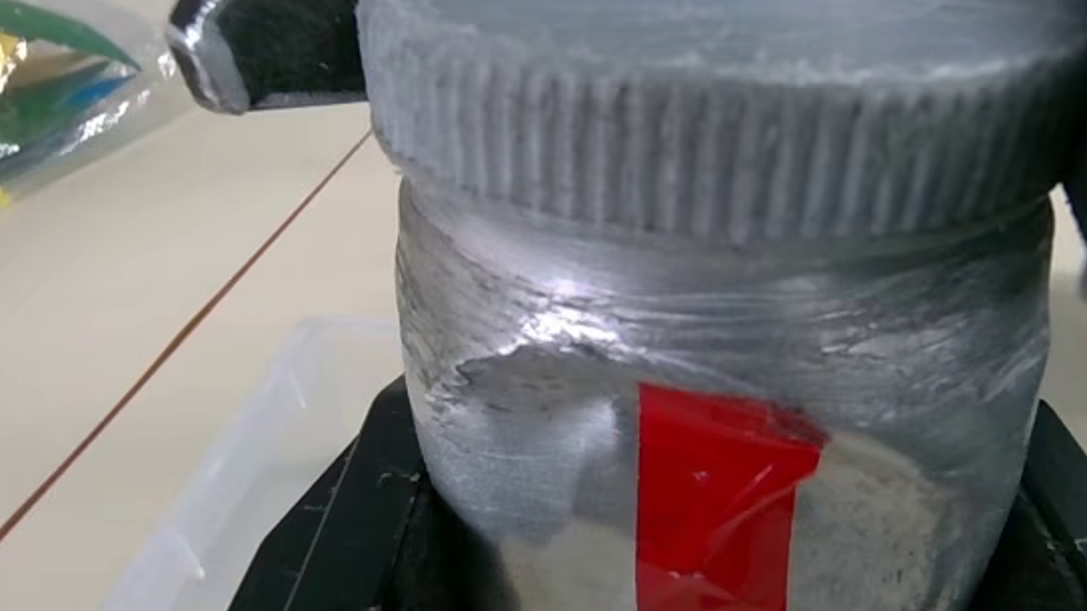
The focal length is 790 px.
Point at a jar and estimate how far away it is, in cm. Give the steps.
Location: (714, 494)
Edge pixels: (404, 342), (1046, 342)
Span in pixels = 1046 - 404 = 642 px
Real span ≈ 4.8 cm
Depth = focal length · real span / span in pixels = 790 · 4.8 / 642 = 5.9 cm
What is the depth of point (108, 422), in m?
0.25
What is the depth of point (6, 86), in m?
0.34
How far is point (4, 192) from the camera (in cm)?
34.4
